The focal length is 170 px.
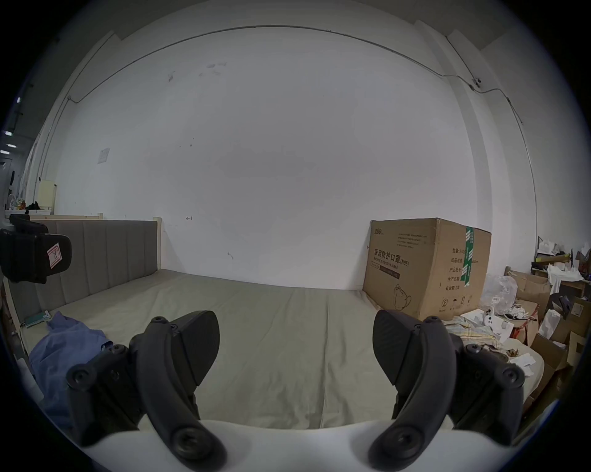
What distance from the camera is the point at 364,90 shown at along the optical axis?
1.04 meters

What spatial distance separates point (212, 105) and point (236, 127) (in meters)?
0.35

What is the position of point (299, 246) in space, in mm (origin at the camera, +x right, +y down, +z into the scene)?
(26, 68, 1112)

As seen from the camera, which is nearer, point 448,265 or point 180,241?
point 448,265

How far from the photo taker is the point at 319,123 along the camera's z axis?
106.3 cm

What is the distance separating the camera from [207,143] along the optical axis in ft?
3.41

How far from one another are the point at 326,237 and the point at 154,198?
1.31 meters

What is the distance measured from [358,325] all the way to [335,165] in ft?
3.13

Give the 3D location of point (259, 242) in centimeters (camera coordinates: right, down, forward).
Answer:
(-23.1, 4.2, 109.8)

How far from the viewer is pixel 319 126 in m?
1.06

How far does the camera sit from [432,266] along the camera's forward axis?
1.777 ft

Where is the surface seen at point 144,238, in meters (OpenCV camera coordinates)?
(-0.976, 0.013, 0.861)

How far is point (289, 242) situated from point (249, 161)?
59.6cm

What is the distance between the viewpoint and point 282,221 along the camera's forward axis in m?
1.10

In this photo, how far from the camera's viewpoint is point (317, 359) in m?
0.44

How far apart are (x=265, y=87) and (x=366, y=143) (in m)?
0.89

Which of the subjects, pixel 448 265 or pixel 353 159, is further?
pixel 353 159

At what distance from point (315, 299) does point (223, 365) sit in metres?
0.64

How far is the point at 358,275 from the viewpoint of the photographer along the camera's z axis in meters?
1.14

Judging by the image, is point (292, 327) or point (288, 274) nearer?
point (292, 327)

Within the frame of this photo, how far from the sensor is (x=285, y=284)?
1119 millimetres
